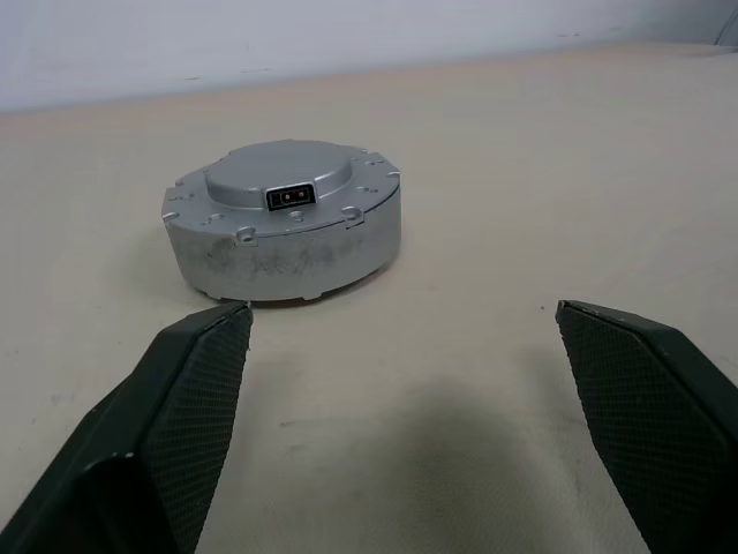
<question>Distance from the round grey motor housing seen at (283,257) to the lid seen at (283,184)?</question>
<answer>1.0 inches</answer>
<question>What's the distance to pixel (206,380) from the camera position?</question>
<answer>2.9 inches</answer>
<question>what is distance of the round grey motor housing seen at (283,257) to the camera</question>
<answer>5.7 inches</answer>
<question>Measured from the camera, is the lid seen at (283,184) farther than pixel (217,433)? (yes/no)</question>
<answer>yes</answer>
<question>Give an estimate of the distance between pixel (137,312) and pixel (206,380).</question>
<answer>4.2 inches</answer>
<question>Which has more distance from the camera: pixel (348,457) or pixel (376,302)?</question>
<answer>pixel (376,302)</answer>
